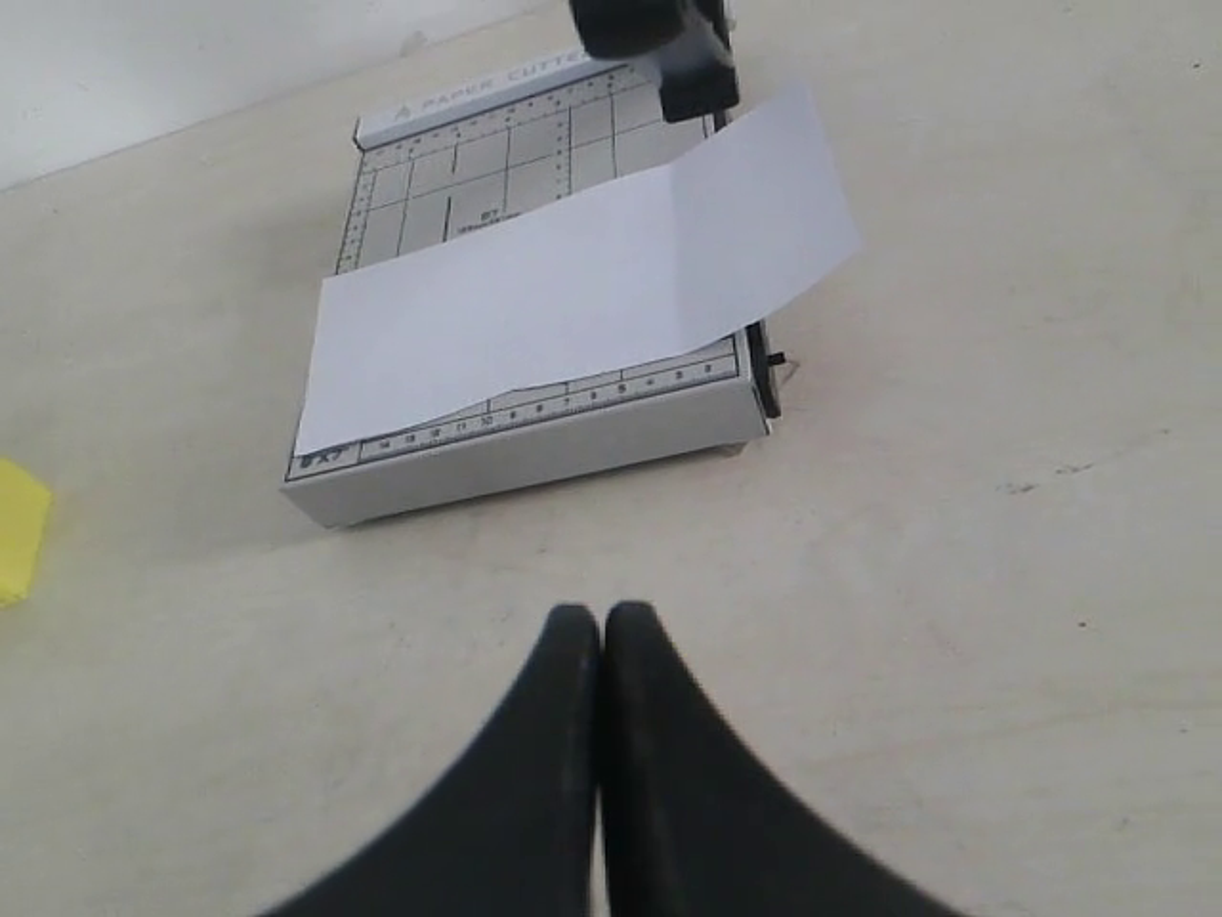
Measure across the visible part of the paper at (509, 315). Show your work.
Real size ≈ 21.4 cm
Opposite edges: (306, 399), (838, 181)
Size in pixels = √((838 - 306)² + (399 - 181)²) = 575 px
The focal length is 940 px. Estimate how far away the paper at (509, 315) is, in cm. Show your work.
Depth = focal length × real size / size in pixels = 940 × 21.4 / 575 = 35.0 cm
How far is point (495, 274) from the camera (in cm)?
38.0
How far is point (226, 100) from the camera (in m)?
0.64
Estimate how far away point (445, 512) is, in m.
0.36
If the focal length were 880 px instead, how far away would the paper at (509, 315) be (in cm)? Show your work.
Depth = focal length × real size / size in pixels = 880 × 21.4 / 575 = 32.8 cm
